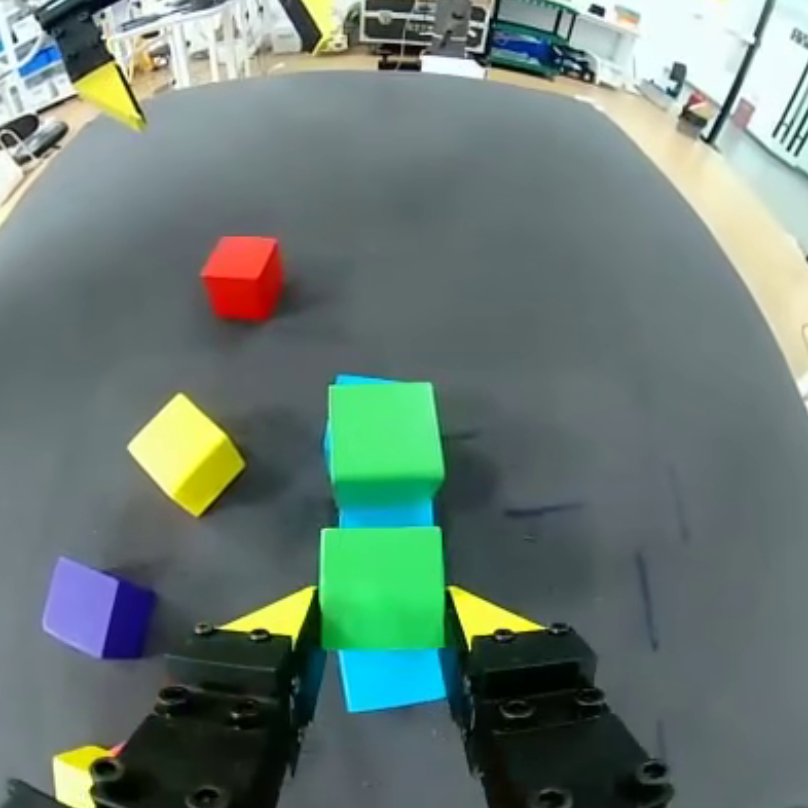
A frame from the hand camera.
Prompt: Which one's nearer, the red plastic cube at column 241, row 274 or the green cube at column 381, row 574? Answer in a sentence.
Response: It looks like the green cube is nearer.

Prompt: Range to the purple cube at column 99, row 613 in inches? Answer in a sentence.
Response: I'd estimate 4.4 in.

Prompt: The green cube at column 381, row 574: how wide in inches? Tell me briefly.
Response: Something like 1.1 in.

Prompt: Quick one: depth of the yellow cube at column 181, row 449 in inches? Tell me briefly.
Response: Around 5.5 in.

